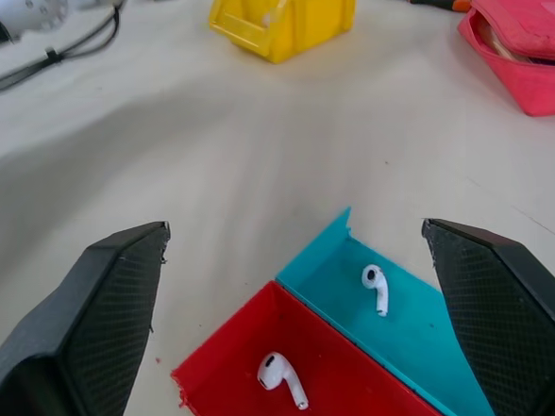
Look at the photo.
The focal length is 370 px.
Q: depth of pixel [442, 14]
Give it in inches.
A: 22
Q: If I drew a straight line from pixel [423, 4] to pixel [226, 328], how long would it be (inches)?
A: 24
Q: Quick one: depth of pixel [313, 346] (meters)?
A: 0.22
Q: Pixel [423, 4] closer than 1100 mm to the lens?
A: yes
